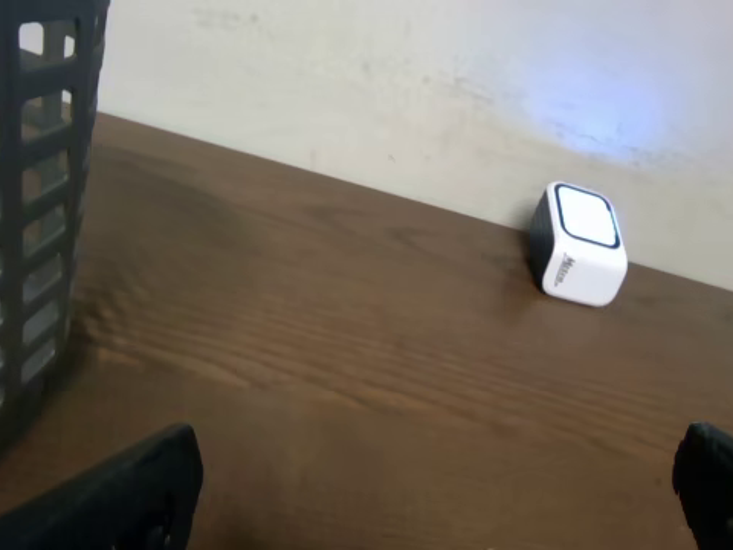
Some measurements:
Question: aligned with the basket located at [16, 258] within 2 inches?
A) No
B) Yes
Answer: A) No

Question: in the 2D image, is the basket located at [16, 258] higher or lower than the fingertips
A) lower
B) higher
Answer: B) higher

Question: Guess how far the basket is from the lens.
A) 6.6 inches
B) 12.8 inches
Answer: A) 6.6 inches

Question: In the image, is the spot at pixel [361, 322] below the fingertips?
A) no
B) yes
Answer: A) no

